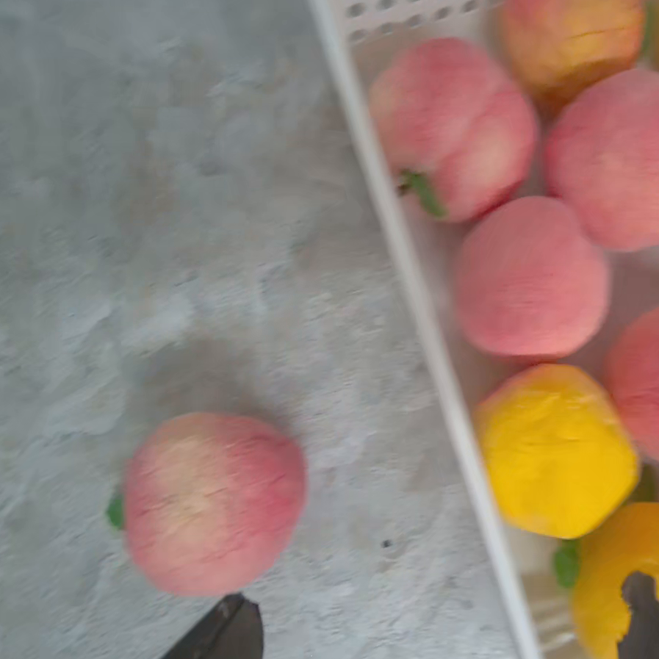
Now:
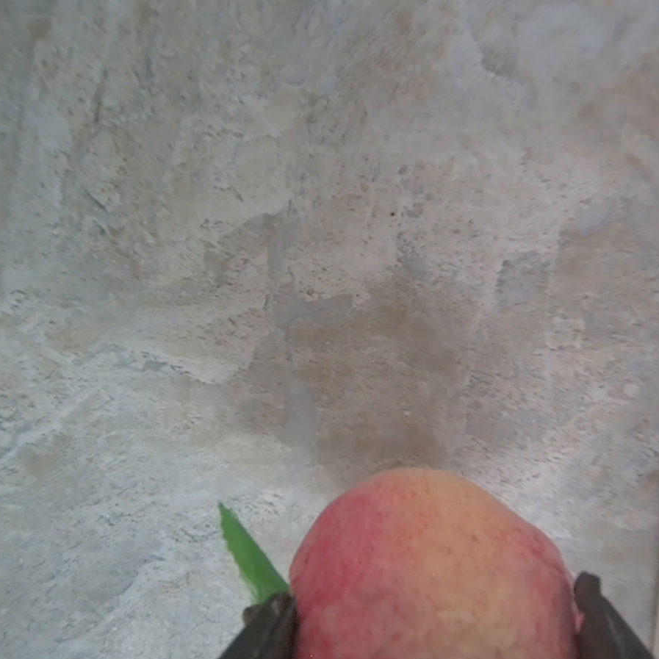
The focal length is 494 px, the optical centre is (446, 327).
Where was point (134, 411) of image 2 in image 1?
[63, 469]
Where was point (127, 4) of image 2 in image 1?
out of view
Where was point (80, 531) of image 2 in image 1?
[55, 556]
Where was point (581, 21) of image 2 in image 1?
[252, 121]
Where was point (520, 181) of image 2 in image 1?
[251, 229]
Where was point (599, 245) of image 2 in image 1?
[319, 243]
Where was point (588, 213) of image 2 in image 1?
[303, 227]
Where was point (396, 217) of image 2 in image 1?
[181, 285]
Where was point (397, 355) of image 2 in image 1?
[214, 366]
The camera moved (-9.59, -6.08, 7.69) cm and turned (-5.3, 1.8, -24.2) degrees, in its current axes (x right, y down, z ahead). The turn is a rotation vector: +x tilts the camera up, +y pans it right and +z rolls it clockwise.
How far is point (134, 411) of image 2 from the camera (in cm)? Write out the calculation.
Same point in image 1: (63, 469)
Lens distortion: small, but non-square pixels can throw off triangulation
Depth by eye: about 14.3 cm
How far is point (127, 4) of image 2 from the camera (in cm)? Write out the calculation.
Same point in image 1: out of view, so can't triangulate
Depth by eye: about 13.8 cm
